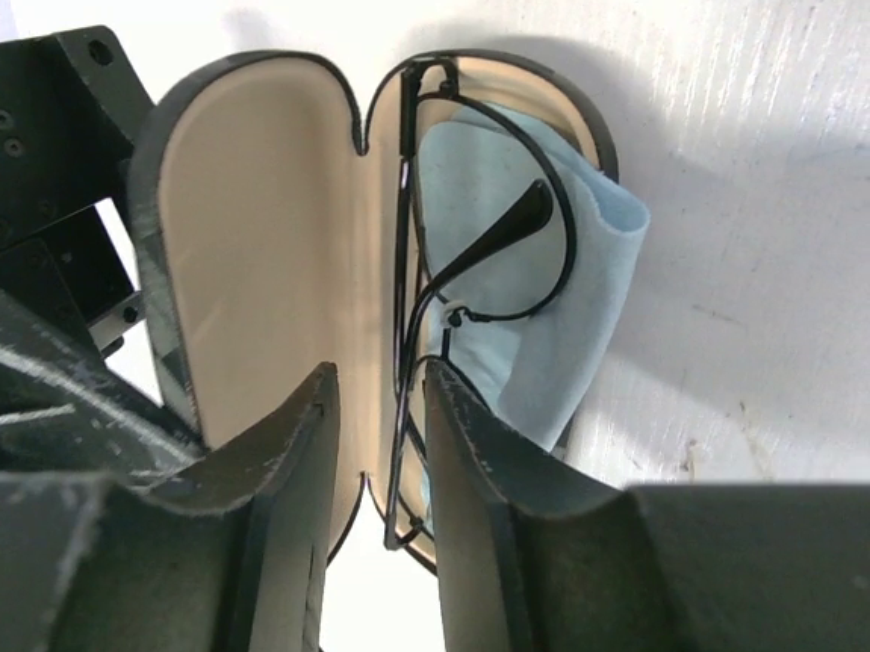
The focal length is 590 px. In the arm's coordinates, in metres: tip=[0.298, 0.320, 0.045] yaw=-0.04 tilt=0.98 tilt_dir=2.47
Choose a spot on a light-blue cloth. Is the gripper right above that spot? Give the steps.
Light-blue cloth: at (531, 365)
Spot straight below the gripper: (381, 374)
Offset right in the picture ~ 0.033 m
Offset up in the picture ~ 0.009 m
Picture right, in the arm's axes = (cos(yaw), sin(yaw)) = (cos(-0.04), sin(-0.04)) = (0.999, -0.040)
Picture up, in the arm's axes = (-sin(yaw), cos(yaw)) = (0.040, 0.999)
Move = offset right * picture right + offset up * picture up = 0.033 * (0.999, -0.040) + 0.009 * (0.040, 0.999) = (0.033, 0.008) m
Target = tip + move = (0.298, 0.320) + (0.033, 0.008) = (0.331, 0.328) m
Length of the move = sqrt(0.033**2 + 0.008**2) = 0.034 m
Lined up (within 0.02 m)? 0.034 >= 0.02, so no
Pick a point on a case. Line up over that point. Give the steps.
Case: at (262, 176)
Spot straight below the gripper: (381, 374)
Offset right in the picture ~ 0.001 m
Offset up in the picture ~ 0.052 m
Picture right, in the arm's axes = (cos(yaw), sin(yaw)) = (cos(-0.04), sin(-0.04)) = (0.999, -0.040)
Picture up, in the arm's axes = (-sin(yaw), cos(yaw)) = (0.040, 0.999)
Move = offset right * picture right + offset up * picture up = 0.001 * (0.999, -0.040) + 0.052 * (0.040, 0.999) = (0.003, 0.052) m
Target = tip + move = (0.298, 0.320) + (0.003, 0.052) = (0.301, 0.372) m
Length of the move = sqrt(0.003**2 + 0.052**2) = 0.052 m
Already lined up (within 0.02 m)? 0.052 >= 0.02, so no
